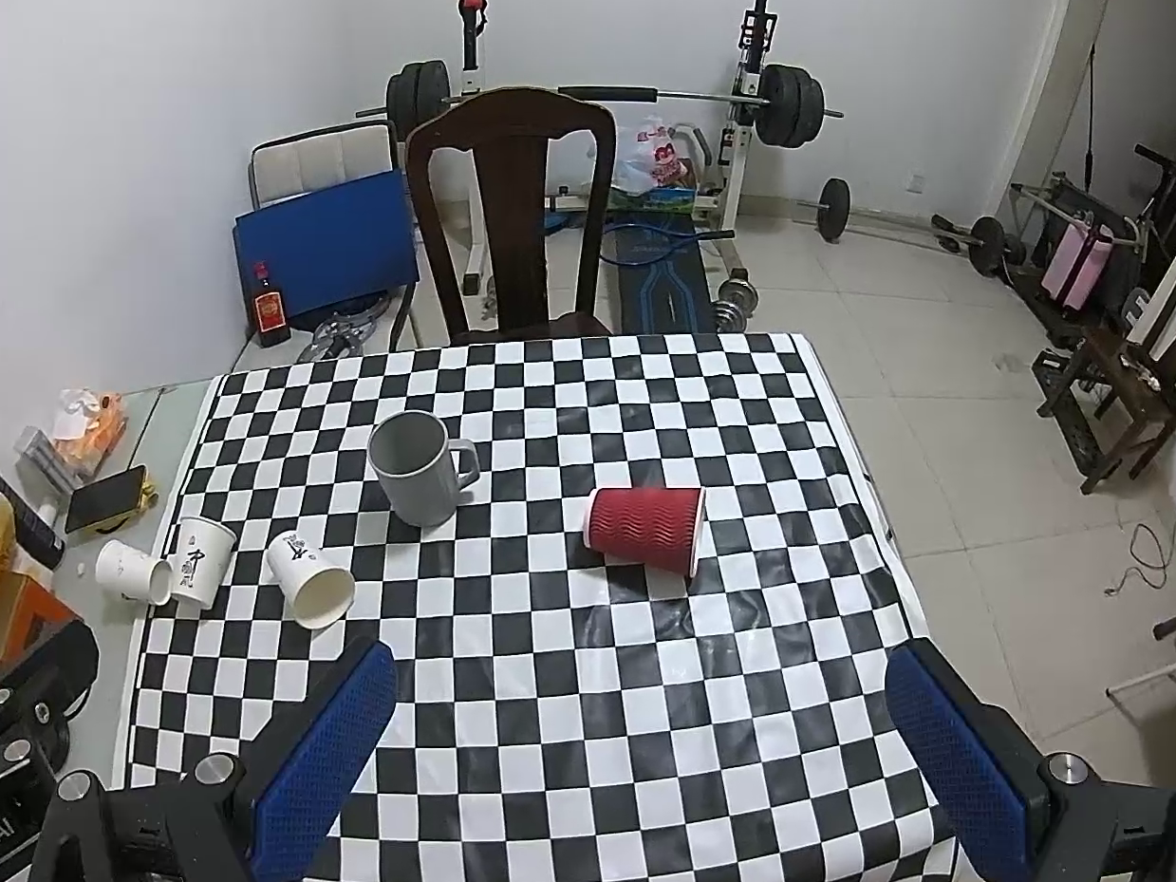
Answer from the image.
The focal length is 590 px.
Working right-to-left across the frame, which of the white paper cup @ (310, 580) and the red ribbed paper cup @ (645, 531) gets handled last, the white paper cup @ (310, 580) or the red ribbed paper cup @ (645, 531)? the white paper cup
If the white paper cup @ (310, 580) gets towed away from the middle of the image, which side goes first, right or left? left
